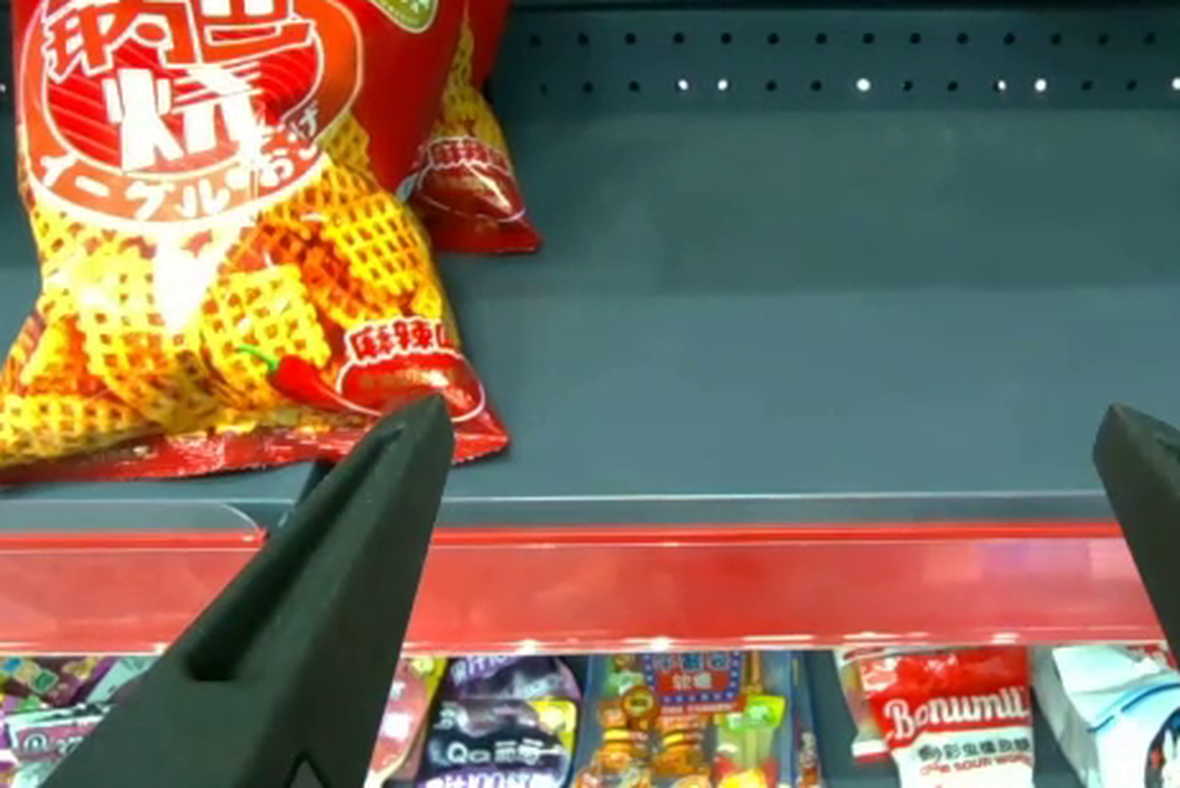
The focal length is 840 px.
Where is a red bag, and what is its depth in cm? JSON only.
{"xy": [207, 223], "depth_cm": 20.3}
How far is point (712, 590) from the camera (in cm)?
22.3
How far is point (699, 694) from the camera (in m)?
0.539
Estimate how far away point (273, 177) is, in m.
0.206
